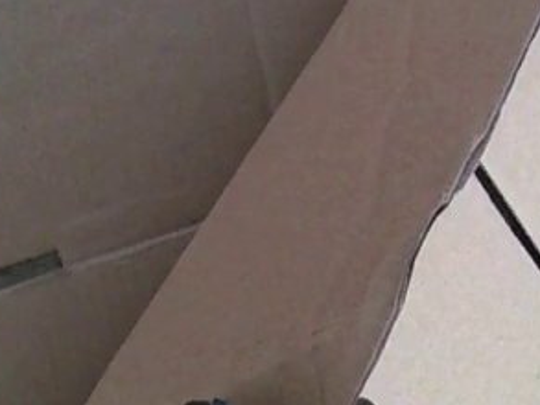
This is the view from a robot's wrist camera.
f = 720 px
Input: What's the distance from my viewpoint to the surface at column 144, row 26 in centimeters?
Output: Around 16.6 cm.
Input: From the camera, how far is the surface at column 82, row 227 in centimeters?
Output: Approximately 16.1 cm.
Input: Depth reading at the surface at column 8, row 197 in centimeters?
Output: Close to 15.2 cm.
Input: Which one is farther, camera-wise: the surface at column 155, row 4 or the surface at column 139, row 393?
Output: My answer is the surface at column 155, row 4.
Input: If you measured straight from the surface at column 155, row 4 to the surface at column 139, row 393 with a ruler, what would you get in centimeters?
Output: Straight line: 8.7 cm.
